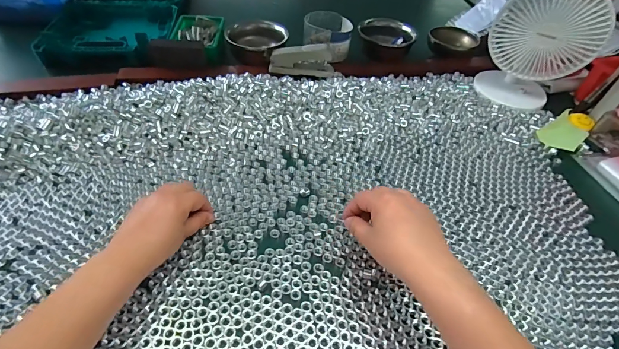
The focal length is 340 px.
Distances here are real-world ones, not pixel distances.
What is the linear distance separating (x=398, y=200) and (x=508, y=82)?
1.757 ft

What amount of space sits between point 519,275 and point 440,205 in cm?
12.1

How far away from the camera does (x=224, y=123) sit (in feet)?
1.75

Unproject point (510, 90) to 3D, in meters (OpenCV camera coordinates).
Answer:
(0.405, -0.170, 0.693)

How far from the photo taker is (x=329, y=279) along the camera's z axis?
385 mm

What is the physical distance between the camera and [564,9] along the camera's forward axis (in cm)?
54.9

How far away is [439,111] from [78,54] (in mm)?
685

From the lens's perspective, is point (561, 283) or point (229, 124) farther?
point (229, 124)

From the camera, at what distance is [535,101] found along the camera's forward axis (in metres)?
0.67

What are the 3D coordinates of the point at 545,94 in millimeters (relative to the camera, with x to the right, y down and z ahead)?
(464, -158, 680)

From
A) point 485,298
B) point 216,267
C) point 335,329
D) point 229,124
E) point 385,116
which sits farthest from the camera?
point 385,116

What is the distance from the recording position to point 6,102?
53.9 centimetres

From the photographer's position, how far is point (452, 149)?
1.840 feet

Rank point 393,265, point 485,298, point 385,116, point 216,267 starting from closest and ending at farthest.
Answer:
point 485,298 < point 393,265 < point 216,267 < point 385,116

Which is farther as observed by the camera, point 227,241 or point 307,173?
point 307,173

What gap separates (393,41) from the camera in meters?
0.75

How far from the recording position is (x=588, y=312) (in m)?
0.38

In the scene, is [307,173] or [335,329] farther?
[307,173]

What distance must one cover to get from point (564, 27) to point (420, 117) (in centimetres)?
26.6

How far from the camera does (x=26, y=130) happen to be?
0.47 meters

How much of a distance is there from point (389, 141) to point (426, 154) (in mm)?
62

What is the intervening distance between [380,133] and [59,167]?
1.603 ft

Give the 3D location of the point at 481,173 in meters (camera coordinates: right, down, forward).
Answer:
(0.263, -0.003, 0.528)
